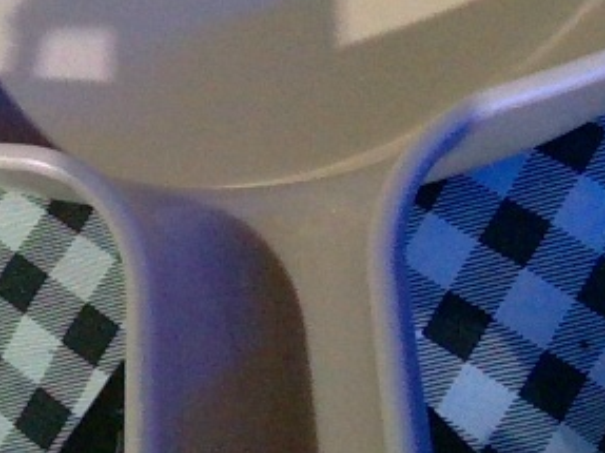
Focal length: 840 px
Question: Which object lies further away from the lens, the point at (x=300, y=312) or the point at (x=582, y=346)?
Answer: the point at (x=582, y=346)

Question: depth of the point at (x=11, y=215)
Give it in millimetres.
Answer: 176 mm

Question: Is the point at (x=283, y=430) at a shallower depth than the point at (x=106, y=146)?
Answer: yes

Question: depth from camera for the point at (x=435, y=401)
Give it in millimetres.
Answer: 161 mm

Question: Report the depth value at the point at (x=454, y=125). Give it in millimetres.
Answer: 86 mm

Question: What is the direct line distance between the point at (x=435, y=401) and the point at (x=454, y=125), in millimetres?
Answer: 86 mm

